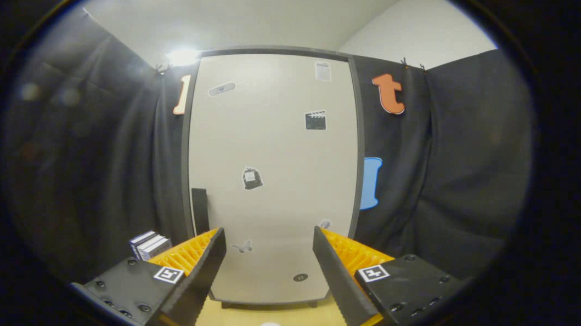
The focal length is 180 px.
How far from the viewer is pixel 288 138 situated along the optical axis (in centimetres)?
31.9

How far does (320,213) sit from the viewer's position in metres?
0.33

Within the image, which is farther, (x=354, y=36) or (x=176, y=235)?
(x=354, y=36)

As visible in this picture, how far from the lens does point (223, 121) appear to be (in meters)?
0.31

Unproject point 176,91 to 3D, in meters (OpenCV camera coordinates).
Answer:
(-0.651, -0.481, 0.814)

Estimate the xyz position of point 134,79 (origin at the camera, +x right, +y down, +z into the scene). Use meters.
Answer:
(-0.812, -0.507, 0.569)

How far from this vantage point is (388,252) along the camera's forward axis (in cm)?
86.7

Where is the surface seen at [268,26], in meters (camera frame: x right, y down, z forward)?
(-0.183, -1.625, 1.331)

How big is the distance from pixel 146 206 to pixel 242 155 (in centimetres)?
82.3

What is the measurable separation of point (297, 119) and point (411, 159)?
775 mm

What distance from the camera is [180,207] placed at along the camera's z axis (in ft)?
2.56

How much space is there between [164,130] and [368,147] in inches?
42.38

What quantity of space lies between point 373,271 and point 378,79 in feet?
3.35

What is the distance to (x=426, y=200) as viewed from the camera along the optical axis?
760 mm

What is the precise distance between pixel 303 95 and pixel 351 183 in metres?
0.22

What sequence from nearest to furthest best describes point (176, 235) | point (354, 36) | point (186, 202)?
1. point (186, 202)
2. point (176, 235)
3. point (354, 36)

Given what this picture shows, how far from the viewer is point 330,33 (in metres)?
1.42

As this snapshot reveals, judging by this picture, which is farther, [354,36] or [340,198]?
[354,36]

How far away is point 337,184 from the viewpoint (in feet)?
1.09

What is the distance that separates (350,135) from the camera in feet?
1.09

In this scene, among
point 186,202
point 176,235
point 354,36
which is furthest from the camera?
point 354,36

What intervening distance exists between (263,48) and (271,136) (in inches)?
8.83

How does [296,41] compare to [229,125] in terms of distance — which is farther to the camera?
[296,41]
